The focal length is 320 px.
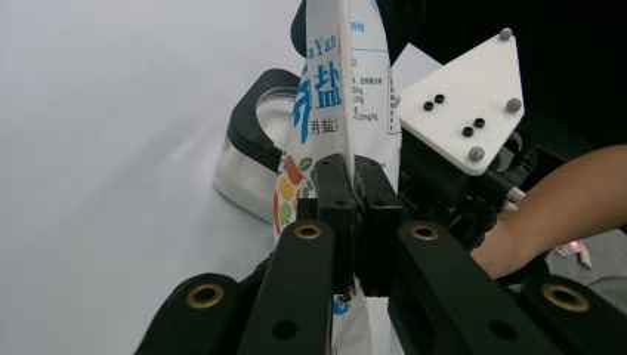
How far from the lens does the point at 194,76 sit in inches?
11.75

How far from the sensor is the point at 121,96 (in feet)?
0.848

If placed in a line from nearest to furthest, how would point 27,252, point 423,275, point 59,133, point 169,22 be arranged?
1. point 423,275
2. point 27,252
3. point 59,133
4. point 169,22

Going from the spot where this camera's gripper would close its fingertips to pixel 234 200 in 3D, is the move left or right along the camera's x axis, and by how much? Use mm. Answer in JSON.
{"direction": "left", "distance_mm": 70}

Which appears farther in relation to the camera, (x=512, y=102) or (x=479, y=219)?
(x=479, y=219)

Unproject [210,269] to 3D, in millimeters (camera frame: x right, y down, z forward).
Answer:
(-70, 63, 218)

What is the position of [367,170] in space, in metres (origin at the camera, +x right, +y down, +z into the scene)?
(0.017, -0.002, 0.100)

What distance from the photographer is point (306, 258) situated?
2.59 inches

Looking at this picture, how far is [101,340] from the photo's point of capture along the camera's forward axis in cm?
17.7

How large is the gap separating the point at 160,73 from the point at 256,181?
0.154 m

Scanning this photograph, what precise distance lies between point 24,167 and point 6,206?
2.7 cm

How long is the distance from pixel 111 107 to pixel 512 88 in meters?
0.271

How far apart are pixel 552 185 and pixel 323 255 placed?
0.987ft

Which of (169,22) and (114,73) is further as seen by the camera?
(169,22)

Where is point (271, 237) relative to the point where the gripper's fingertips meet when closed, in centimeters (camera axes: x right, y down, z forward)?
(-4.2, 4.4, 13.6)

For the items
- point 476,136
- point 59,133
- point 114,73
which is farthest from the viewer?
point 114,73

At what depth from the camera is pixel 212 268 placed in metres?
0.219

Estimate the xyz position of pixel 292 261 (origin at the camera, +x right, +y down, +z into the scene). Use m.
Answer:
(-0.004, 0.017, 0.065)

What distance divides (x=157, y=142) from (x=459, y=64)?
0.712 feet

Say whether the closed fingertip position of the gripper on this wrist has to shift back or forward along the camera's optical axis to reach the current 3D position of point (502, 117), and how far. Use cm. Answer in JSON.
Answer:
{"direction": "forward", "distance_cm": 2.3}

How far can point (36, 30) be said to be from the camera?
25.9 cm

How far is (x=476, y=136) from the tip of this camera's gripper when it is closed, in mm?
64

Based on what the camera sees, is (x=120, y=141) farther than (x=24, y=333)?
Yes

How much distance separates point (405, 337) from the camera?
0.071 meters

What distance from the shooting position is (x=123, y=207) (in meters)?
0.217

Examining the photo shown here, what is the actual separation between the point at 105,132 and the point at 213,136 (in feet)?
0.258

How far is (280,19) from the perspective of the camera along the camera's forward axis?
0.396m
